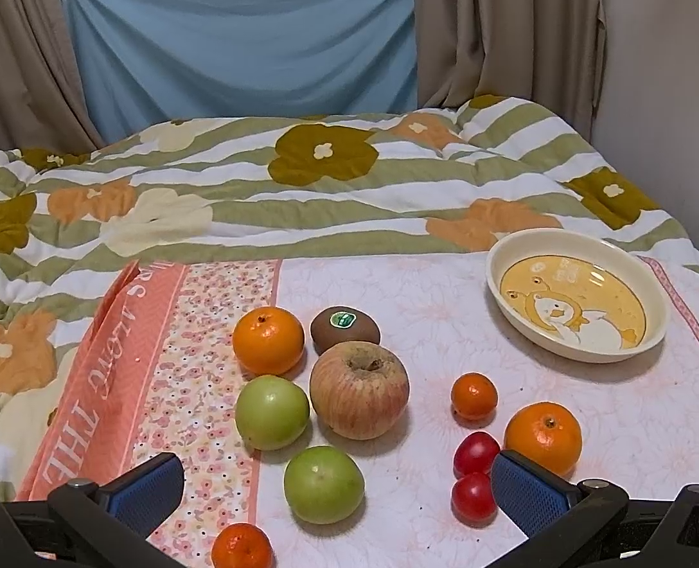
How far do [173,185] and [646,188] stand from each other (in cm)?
134.1

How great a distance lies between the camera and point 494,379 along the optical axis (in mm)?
391

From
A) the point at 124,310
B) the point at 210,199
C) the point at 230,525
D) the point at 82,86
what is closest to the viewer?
the point at 230,525

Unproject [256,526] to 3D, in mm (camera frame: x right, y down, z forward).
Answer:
(-64, 165, 294)

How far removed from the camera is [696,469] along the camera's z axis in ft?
0.985

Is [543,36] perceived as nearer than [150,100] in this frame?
Yes

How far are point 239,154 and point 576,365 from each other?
99.2cm

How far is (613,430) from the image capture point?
1.118ft

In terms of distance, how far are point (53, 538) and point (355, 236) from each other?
0.829 meters

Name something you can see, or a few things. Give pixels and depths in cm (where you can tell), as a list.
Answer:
- red-yellow apple [357,388]: 31.5 cm
- kiwi [344,329]
- cloth [408,313]: 46.1 cm
- green-striped flowered quilt [282,196]: 102.2 cm

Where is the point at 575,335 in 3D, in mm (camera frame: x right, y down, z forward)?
(217, 44, 422)

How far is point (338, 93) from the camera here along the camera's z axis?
62.77 inches

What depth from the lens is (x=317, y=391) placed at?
32.9 cm

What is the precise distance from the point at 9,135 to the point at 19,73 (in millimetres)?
239

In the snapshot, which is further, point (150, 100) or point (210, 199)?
point (150, 100)

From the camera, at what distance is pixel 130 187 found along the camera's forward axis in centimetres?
107.3

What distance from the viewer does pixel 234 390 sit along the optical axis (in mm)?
393

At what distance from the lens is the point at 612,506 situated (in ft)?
0.265
